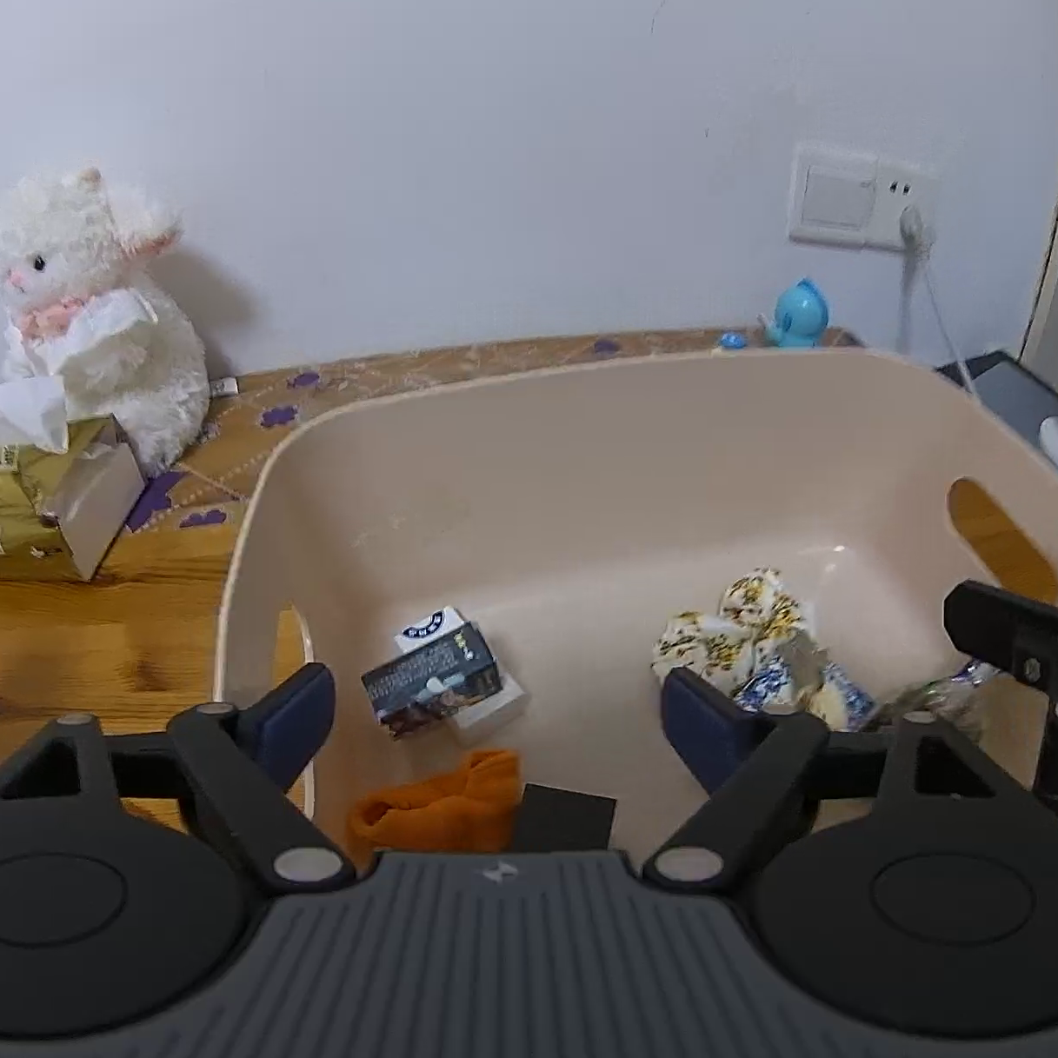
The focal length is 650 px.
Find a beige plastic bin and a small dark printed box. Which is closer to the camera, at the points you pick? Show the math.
Beige plastic bin: at (583, 504), depth: about 29.2 cm
Small dark printed box: at (448, 673), depth: about 24.3 cm
Depths: 24.3 < 29.2
Closer: small dark printed box
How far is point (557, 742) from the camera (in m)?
0.260
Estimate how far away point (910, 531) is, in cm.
28.3
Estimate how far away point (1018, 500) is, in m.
0.213
